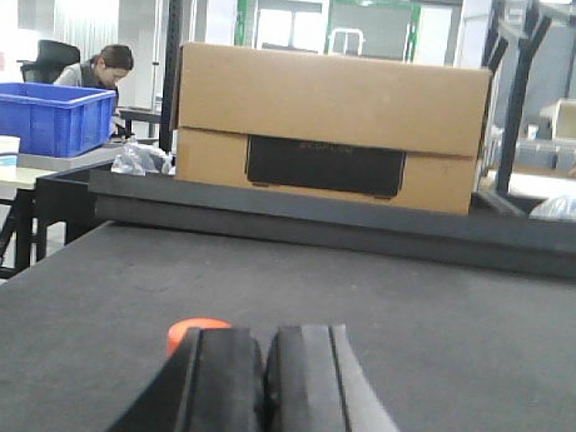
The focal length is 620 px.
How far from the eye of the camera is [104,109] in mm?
1874

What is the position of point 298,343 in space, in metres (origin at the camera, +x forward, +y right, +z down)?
(0.107, 0.002, 0.022)

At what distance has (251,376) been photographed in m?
0.097

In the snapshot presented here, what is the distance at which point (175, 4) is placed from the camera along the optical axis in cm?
154.1

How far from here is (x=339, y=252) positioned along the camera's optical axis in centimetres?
94.6

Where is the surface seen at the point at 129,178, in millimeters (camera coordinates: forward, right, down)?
(956, -246, -58)

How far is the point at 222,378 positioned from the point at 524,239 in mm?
912

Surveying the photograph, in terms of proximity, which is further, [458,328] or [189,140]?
[189,140]

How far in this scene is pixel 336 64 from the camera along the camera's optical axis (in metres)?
0.934

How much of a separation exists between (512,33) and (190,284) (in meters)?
1.283

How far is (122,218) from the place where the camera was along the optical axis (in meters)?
0.973

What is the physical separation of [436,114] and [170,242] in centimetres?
43.9

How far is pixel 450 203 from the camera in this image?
0.976m

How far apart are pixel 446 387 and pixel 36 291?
43.5cm

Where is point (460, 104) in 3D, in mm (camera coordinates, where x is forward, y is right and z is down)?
(936, 256, -166)

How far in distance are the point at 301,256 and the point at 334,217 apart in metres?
0.084

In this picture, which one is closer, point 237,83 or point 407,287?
point 407,287

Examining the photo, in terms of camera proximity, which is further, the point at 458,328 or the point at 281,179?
the point at 281,179

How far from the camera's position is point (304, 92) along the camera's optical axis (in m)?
0.934

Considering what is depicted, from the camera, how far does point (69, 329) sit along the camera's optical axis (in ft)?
1.928

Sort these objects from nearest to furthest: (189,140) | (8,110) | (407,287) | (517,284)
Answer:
(407,287)
(517,284)
(189,140)
(8,110)

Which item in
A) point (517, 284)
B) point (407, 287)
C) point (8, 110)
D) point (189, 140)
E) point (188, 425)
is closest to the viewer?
point (188, 425)

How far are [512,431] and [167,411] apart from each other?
47.8 centimetres
